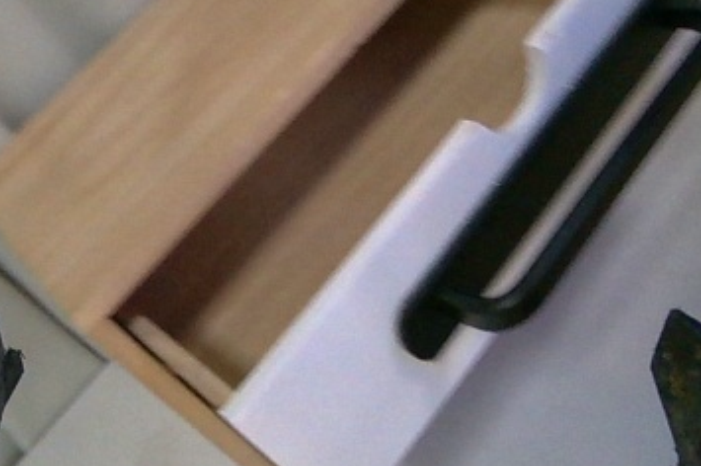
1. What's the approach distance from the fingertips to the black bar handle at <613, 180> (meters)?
0.168
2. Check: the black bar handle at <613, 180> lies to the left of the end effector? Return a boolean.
False
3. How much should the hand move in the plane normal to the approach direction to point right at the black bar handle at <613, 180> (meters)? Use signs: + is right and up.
[0.123, -0.073]
